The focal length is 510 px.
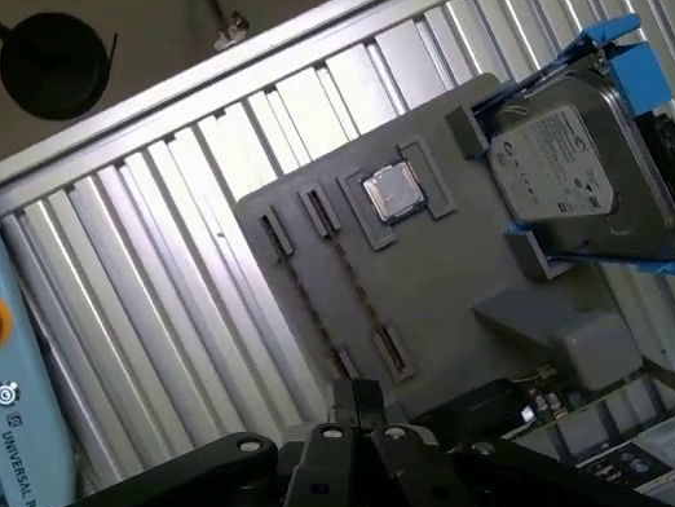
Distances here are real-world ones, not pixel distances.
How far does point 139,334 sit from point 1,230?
0.400 feet

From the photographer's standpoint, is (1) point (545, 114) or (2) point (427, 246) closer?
(1) point (545, 114)

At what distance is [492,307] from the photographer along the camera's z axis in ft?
1.147

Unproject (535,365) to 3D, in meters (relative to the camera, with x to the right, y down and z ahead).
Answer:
(0.142, 0.080, 0.374)

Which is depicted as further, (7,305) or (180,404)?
(180,404)

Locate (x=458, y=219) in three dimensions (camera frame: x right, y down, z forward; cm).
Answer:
(8.5, -2.4, 36.5)

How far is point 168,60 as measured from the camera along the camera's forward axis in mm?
1146

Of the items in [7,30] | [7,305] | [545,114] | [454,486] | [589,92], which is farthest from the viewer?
[7,30]

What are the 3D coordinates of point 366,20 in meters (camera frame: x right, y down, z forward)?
(0.021, -0.166, 0.360)

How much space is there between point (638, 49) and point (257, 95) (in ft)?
0.763

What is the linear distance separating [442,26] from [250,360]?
0.905 ft

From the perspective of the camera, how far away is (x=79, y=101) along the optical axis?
44.02 inches

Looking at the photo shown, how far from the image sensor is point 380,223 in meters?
0.353

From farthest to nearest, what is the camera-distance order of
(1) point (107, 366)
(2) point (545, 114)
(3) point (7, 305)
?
(1) point (107, 366)
(3) point (7, 305)
(2) point (545, 114)

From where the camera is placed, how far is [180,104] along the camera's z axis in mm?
355

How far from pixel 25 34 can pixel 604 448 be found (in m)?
1.315

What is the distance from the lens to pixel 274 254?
0.346 meters

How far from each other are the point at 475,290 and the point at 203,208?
7.93 inches

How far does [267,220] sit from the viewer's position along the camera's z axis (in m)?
0.339

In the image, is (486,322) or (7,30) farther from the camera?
(7,30)

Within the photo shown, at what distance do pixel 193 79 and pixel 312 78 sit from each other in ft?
0.275

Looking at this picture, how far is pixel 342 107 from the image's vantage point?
14.32 inches

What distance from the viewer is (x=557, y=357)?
0.824ft
